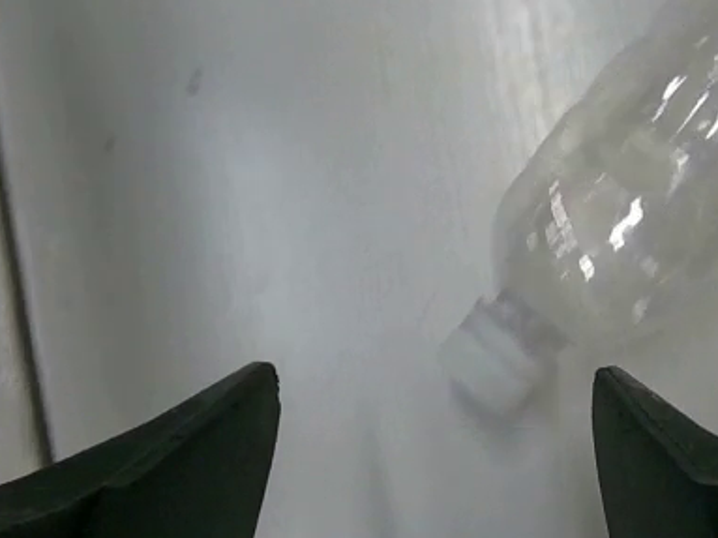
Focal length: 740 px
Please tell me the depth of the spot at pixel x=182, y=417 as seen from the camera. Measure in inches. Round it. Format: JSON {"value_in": 5}
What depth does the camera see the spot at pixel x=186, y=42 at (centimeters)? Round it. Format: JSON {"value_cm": 30}
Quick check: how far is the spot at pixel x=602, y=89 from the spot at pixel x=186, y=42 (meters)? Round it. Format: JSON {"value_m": 0.16}
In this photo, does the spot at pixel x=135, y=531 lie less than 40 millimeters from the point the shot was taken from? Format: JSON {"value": false}
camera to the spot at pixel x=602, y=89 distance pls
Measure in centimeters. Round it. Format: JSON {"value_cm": 25}
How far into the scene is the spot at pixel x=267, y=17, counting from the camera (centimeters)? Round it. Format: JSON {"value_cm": 29}
